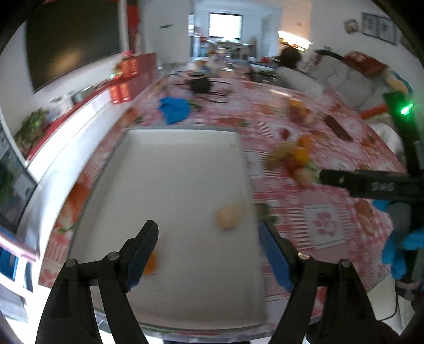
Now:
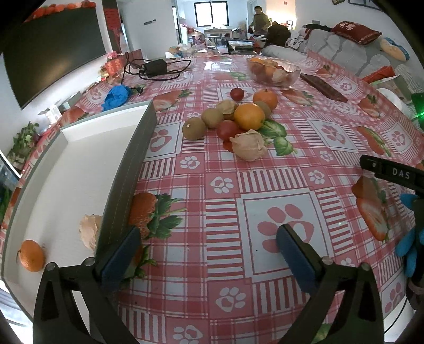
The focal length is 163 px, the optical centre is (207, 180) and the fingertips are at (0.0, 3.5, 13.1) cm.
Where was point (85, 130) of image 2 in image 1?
[159, 137]
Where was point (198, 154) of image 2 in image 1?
[276, 179]
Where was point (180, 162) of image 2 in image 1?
[267, 182]
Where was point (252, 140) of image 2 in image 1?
[308, 175]
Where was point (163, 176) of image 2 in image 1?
[259, 191]
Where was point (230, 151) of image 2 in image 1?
[293, 179]
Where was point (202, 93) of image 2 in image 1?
[257, 126]
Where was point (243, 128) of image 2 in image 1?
[300, 165]
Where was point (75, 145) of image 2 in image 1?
[146, 149]
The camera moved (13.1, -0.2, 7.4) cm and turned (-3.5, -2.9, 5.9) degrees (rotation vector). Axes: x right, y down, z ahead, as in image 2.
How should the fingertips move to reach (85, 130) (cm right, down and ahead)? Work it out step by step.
Match in image 1: (159, 137)
Lens distortion: too large to triangulate
Depth by eye: about 21.5 cm
Right of the camera: about -21.3 cm
Down from the camera: about -8.7 cm
From the fingertips = (right, down, depth) - fingertips = (-21.3, -8.7, 21.5) - (0.0, 3.5, 13.1) = (-21.3, -12.2, 8.4) cm
Between the fingers? no
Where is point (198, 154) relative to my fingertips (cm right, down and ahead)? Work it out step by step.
Match in image 1: (276, 179)
Lens distortion: too large to triangulate
Depth by eye: about 16.8 cm
Right of the camera = (x - centre x) * depth / focal length = (198 - 207) * 16.8 / 163 = -0.9 cm
Down from the camera = (y - centre y) * depth / focal length = (154 - 180) * 16.8 / 163 = -2.7 cm
From the fingertips = (right, down, depth) - fingertips = (-0.9, -2.7, 16.8) - (0.0, 3.5, 13.1) = (-0.9, -6.2, 3.7) cm
Between the fingers? no
